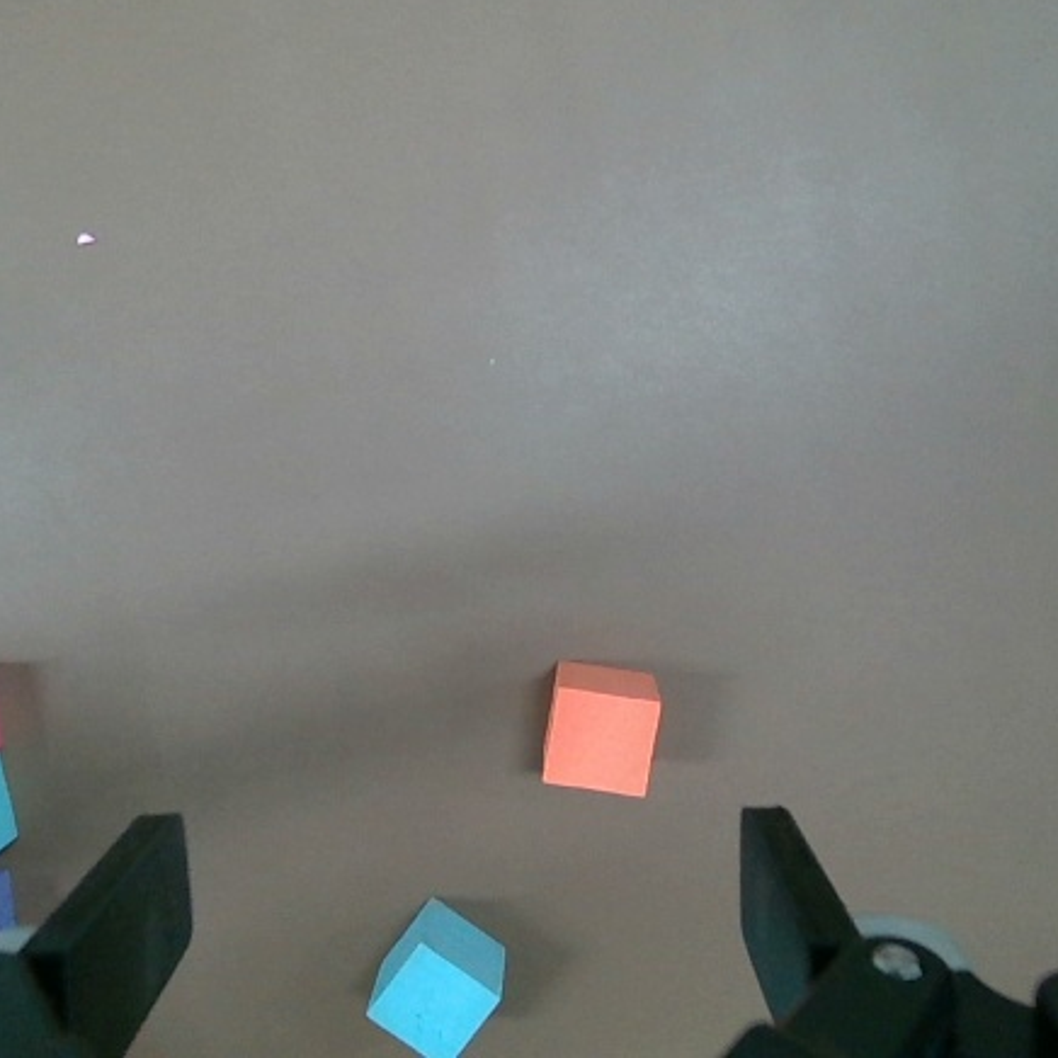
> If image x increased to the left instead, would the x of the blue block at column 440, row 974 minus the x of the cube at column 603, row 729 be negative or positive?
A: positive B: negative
A
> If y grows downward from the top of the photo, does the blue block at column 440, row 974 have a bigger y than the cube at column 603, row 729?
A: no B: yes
B
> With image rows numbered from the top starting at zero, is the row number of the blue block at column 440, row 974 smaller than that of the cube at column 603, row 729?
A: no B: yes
A
